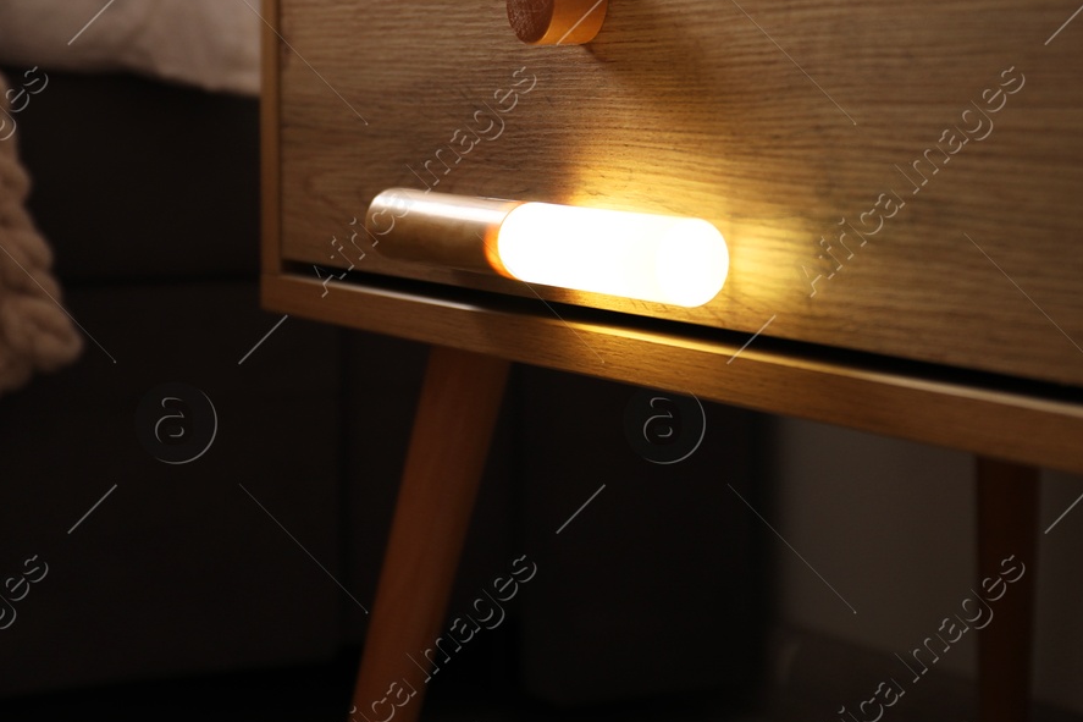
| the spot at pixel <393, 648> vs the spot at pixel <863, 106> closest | the spot at pixel <863, 106> |
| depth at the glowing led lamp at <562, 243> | 102.5 cm |
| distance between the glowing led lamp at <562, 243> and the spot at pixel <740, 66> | 10.4 cm |
